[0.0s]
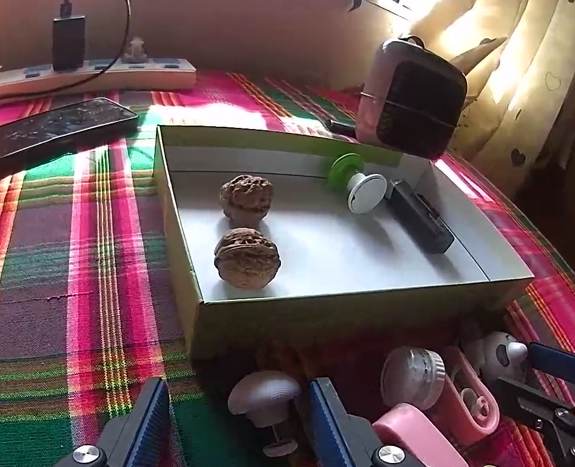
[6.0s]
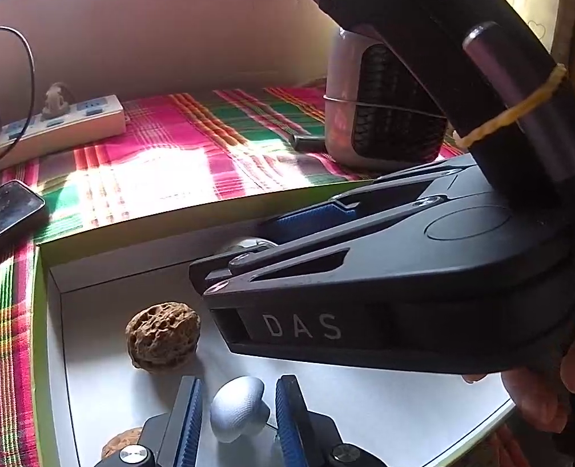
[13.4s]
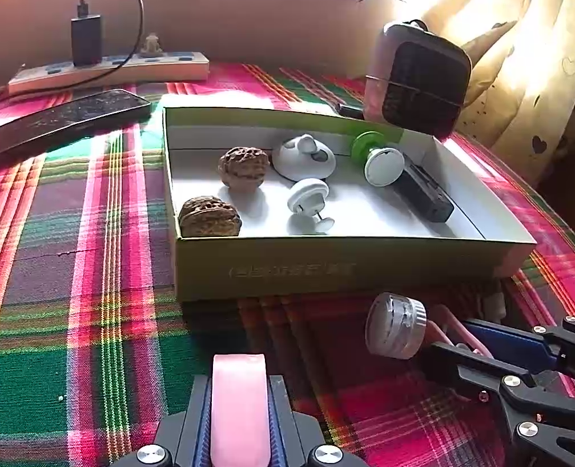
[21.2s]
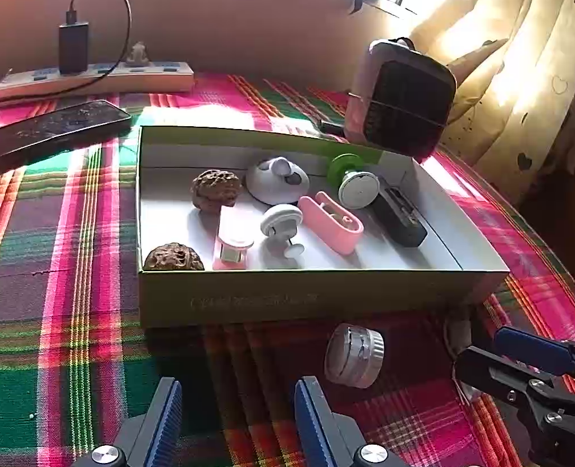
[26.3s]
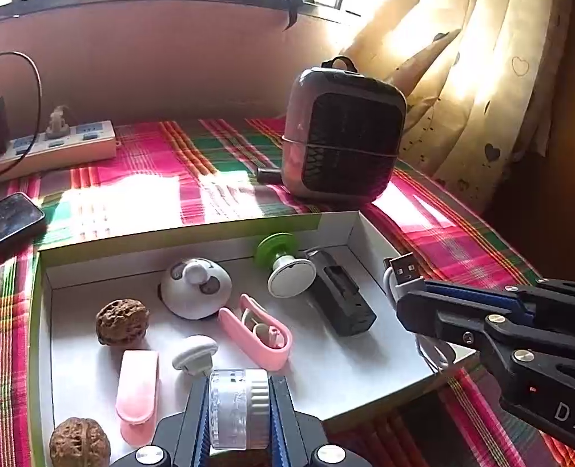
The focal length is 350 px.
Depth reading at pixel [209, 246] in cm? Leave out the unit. 23.8
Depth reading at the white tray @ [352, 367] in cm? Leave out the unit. 20.0
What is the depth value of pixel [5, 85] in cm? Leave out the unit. 36.1
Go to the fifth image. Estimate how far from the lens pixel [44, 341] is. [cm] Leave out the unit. 15.3
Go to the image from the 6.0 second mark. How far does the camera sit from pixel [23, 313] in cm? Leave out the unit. 13.9
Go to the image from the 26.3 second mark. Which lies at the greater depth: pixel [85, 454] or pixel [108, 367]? pixel [108, 367]
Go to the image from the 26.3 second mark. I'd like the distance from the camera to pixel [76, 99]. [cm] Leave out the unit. 43.6
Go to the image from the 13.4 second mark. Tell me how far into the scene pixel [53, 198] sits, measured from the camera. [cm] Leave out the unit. 18.3
